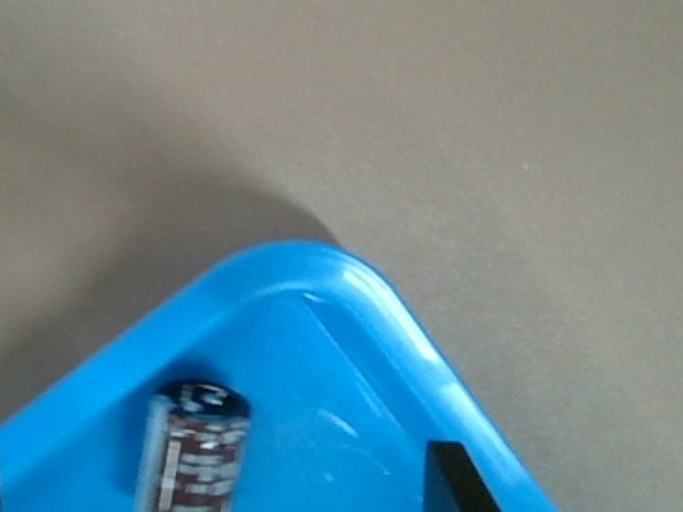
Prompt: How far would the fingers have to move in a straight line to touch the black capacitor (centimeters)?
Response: approx. 4.2 cm

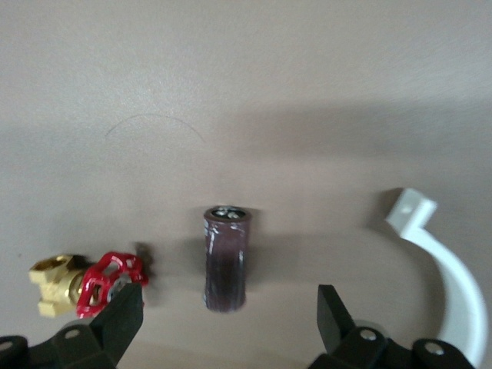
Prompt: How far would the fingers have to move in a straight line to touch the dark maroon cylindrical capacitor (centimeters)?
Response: approx. 2.6 cm

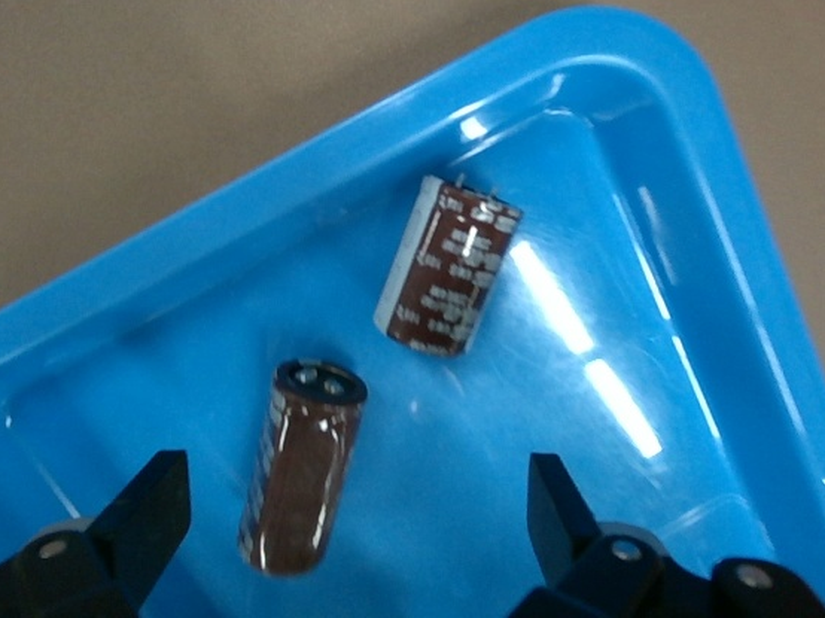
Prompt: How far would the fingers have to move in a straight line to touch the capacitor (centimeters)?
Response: approx. 1.7 cm

